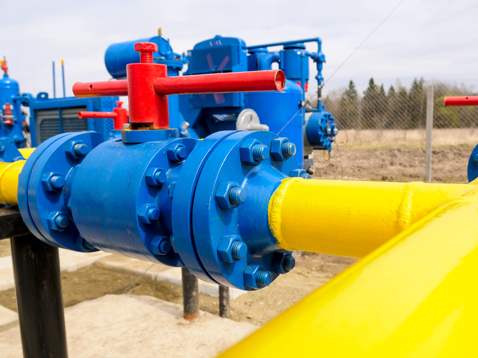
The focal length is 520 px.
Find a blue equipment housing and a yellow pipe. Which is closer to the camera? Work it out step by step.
Blue equipment housing: at (163, 199), depth ≈ 85.9 cm
Yellow pipe: at (349, 213), depth ≈ 77.7 cm
Depths: 77.7 < 85.9
Closer to the camera: yellow pipe
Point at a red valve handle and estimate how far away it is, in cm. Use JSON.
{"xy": [161, 86], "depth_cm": 91.2}
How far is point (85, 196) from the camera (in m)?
0.888
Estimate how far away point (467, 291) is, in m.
0.484
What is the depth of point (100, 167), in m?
0.889
